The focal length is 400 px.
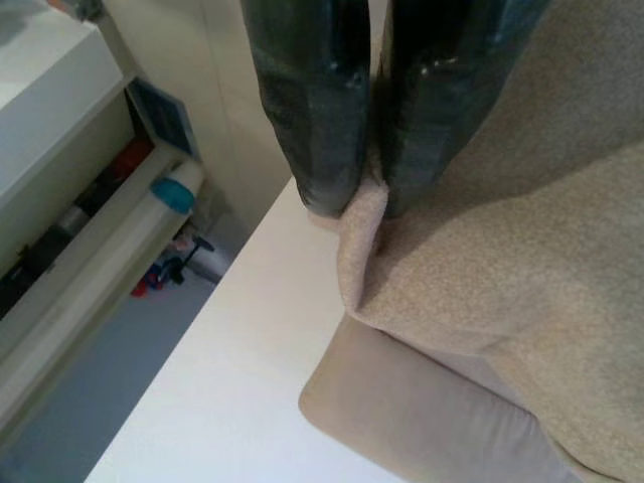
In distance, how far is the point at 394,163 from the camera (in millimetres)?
70

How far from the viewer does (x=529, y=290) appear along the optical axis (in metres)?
0.086

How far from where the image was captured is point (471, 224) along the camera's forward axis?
8.9 centimetres

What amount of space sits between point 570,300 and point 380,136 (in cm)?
5.4

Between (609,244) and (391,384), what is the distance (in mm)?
698

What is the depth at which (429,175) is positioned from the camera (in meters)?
0.071

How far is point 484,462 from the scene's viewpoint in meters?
0.699

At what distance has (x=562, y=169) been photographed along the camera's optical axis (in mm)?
85

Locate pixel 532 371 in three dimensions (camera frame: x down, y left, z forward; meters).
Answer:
(0.032, -0.054, 0.105)

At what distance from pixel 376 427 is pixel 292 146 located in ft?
2.417

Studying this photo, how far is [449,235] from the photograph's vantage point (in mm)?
90

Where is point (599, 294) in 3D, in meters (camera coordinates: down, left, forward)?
(0.009, -0.056, 0.083)

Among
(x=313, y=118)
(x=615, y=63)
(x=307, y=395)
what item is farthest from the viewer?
(x=307, y=395)

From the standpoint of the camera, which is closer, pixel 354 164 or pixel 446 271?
pixel 354 164

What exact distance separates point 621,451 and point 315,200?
123 mm

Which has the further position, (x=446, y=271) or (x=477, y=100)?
(x=446, y=271)

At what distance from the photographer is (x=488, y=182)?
0.088m

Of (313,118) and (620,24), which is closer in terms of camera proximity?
(313,118)

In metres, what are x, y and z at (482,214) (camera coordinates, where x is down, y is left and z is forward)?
(-0.007, -0.034, 0.088)

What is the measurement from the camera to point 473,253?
0.289 ft

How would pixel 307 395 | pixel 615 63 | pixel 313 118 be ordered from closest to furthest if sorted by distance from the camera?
pixel 313 118 < pixel 615 63 < pixel 307 395

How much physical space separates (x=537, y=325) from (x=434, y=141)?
5.4 centimetres

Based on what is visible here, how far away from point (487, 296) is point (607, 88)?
0.048 m
